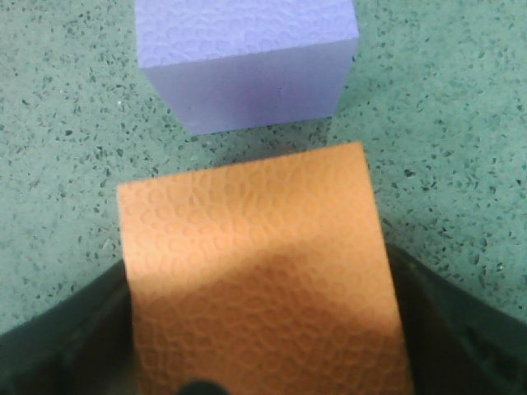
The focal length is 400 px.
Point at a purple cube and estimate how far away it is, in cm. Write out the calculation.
Position in the image: (240, 63)
Edge pixels: (140, 67), (350, 67)
Span in the image = 350 - 140 = 210 px
Real span ≈ 6.1 cm
Depth = focal length × real span / span in the image = 400 × 6.1 / 210 = 11.6 cm
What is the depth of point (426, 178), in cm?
16.1
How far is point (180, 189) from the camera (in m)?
0.094
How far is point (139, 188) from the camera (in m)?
0.094
